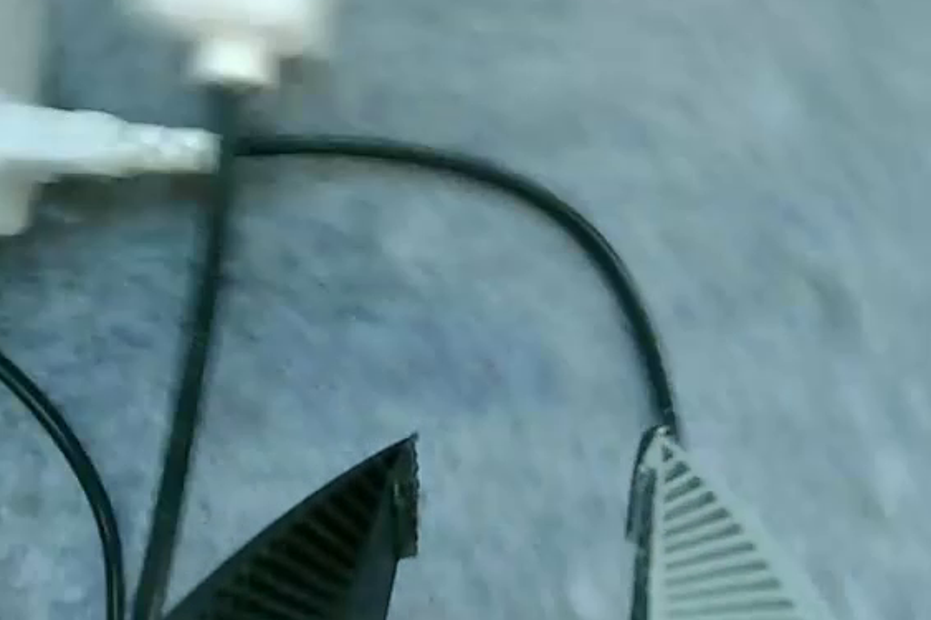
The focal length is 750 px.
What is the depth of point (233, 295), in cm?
15.1
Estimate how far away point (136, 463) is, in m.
0.16
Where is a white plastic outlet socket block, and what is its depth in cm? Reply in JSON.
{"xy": [250, 15], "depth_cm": 12.8}
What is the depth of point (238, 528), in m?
0.16
